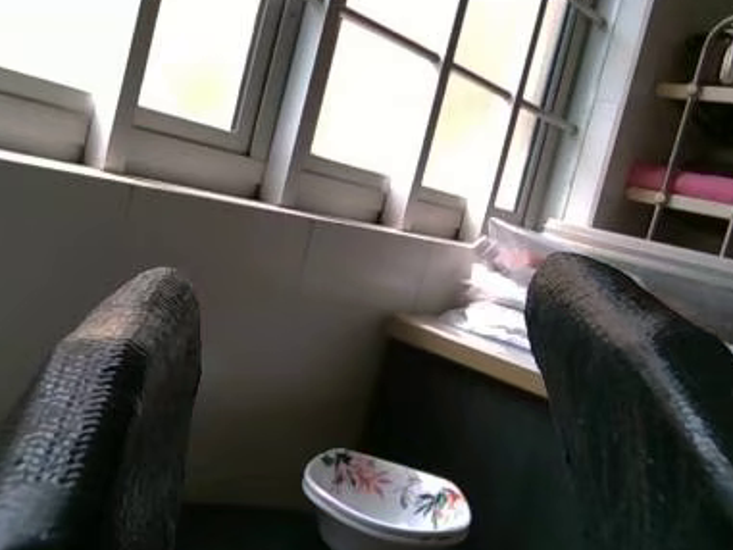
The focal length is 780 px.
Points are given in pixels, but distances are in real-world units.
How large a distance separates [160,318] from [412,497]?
62.2cm

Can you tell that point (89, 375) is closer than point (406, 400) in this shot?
Yes

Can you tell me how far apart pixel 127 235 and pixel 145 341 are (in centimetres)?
49.8

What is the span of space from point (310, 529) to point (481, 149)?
578 mm

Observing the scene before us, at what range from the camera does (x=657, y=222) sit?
3.852 feet

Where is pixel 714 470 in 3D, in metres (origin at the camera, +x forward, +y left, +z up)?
(0.063, -0.027, -0.015)

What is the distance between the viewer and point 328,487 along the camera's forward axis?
2.130ft

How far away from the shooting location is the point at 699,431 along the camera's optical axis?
66mm

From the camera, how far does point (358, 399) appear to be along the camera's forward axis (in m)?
0.84

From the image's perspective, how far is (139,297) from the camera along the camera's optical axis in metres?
0.08

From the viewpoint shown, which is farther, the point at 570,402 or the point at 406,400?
the point at 406,400

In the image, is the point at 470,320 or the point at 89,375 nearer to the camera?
the point at 89,375

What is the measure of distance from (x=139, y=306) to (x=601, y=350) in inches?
1.90

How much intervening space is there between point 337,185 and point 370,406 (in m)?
0.24

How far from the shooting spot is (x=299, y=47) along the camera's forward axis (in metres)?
0.74

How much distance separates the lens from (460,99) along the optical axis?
3.209ft

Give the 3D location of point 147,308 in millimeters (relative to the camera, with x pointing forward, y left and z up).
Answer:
(81, 23, -4)

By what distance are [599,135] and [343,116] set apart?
0.49 metres

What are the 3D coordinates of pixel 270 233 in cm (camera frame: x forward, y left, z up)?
(66.6, 8.4, 3.6)

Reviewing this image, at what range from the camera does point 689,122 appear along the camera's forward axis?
1.18m

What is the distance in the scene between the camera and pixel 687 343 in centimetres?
7.6

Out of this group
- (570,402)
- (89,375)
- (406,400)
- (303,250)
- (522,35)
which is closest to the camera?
(89,375)

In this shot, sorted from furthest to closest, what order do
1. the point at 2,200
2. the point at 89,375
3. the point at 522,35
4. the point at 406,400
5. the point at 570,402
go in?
the point at 522,35 → the point at 406,400 → the point at 2,200 → the point at 570,402 → the point at 89,375
